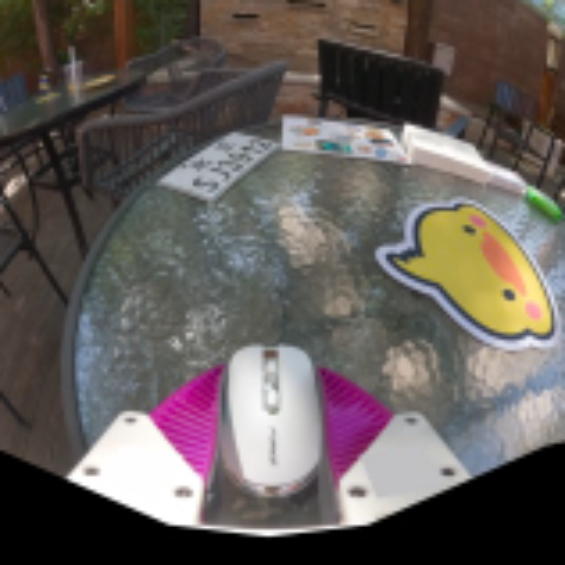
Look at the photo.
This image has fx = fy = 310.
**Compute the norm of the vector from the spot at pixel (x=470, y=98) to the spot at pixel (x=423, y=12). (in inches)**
64 in

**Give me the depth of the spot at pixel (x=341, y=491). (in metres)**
0.07 m

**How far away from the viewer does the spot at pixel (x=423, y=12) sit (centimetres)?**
239 cm

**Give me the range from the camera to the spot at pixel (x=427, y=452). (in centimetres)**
8 cm

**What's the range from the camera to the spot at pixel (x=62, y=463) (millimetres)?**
674 mm

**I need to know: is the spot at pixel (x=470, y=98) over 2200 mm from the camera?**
yes

